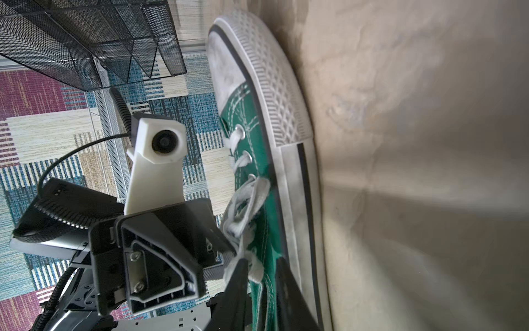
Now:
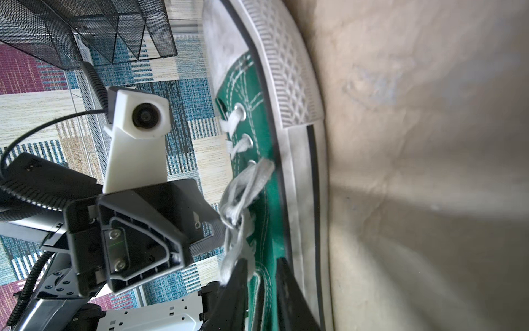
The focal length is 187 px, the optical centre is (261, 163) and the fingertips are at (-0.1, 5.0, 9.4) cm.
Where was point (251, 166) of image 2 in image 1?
[251, 181]
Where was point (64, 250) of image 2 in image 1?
[90, 267]
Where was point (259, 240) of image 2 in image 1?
[260, 249]
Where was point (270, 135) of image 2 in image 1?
[266, 153]
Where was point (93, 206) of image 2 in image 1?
[114, 227]
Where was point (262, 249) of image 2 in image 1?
[263, 256]
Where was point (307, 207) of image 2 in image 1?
[301, 216]
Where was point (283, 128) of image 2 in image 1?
[276, 147]
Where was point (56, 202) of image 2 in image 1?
[83, 220]
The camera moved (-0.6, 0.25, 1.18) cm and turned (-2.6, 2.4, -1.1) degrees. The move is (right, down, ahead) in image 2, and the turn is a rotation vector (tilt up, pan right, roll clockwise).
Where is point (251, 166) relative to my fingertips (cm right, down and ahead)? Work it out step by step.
Same point in image 1: (251, 181)
Lens distortion: small
Corrected for the turn = (251, 181) rotated by (2.6, -2.4, 1.1) degrees = (243, 172)
Disparity in x = 243 - 251 = -8 px, too small to triangulate
Depth by eye ≈ 10.2 cm
Right of the camera = (x - centre x) * depth / focal length = (251 - 261) * 10.2 / 187 = -0.5 cm
Down from the camera = (y - centre y) * depth / focal length = (166 - 163) * 10.2 / 187 = 0.2 cm
Offset = (right, down, depth) - fingertips = (-0.5, 0.2, 10.2) - (-0.1, 5.0, 9.4) = (-0.4, -4.8, 0.8) cm
Between the fingers? no
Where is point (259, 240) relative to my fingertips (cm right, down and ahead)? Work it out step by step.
Same point in image 1: (260, 249)
Lens distortion: small
Corrected for the turn = (260, 249) rotated by (2.6, -2.4, 1.1) degrees = (251, 239)
Disparity in x = 251 - 259 = -8 px, too small to triangulate
Depth by eye ≈ 11.8 cm
Right of the camera ≈ -0.1 cm
Down from the camera ≈ 4.6 cm
Offset = (right, down, depth) - fingertips = (-0.1, 4.6, 11.8) - (-0.1, 5.0, 9.4) = (0.0, -0.4, 2.4) cm
Between the fingers? no
